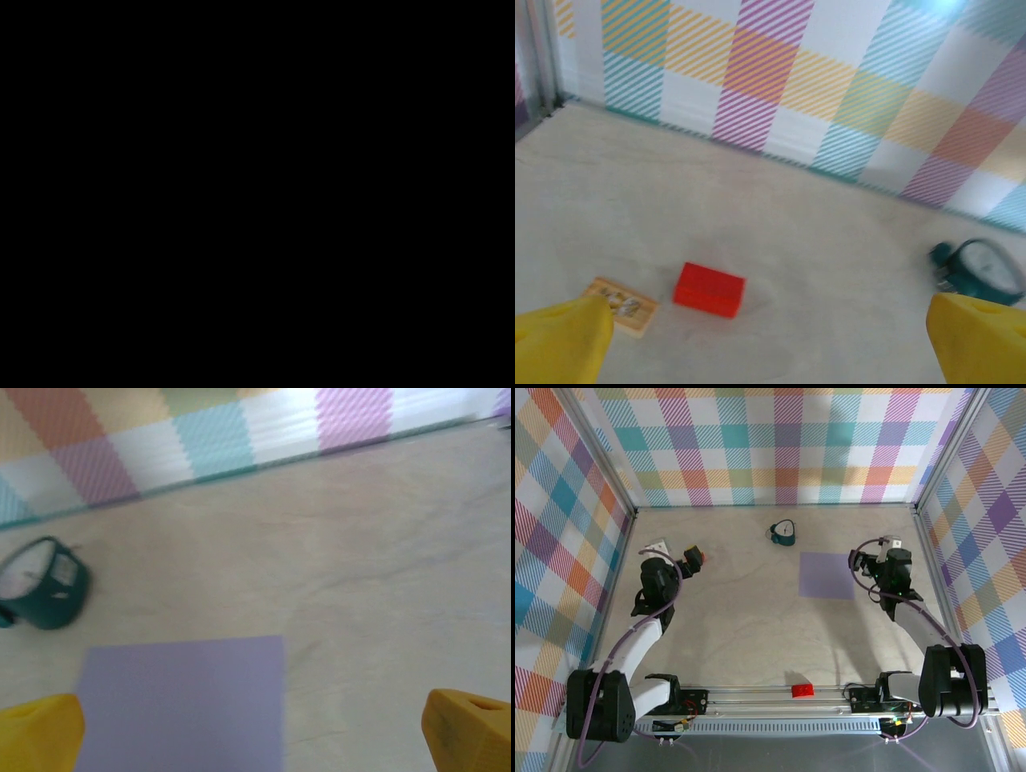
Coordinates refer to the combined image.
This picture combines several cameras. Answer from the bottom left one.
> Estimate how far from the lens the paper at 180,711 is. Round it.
0.26 m
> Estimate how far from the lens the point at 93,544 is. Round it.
0.42 m
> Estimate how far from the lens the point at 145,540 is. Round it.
0.40 m
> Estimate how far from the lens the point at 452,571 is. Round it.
0.29 m
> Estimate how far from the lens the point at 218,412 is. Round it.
0.42 m
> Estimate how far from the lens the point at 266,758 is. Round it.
0.23 m
